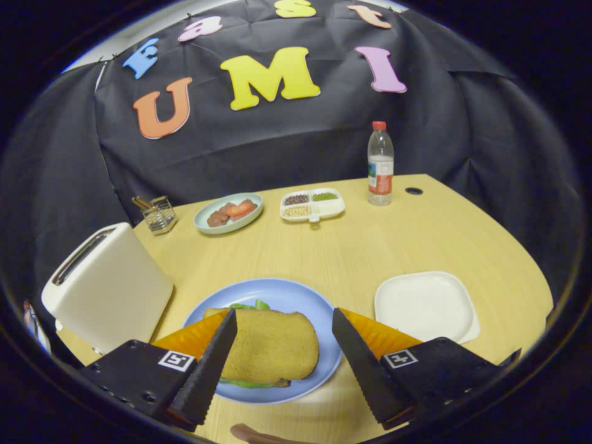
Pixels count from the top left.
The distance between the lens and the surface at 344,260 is 32.3cm.
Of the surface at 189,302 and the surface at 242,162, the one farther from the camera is the surface at 242,162.
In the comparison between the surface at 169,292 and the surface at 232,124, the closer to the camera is the surface at 169,292.
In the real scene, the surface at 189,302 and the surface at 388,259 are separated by 34.4cm, point to point.
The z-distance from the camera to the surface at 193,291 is 29.3cm.
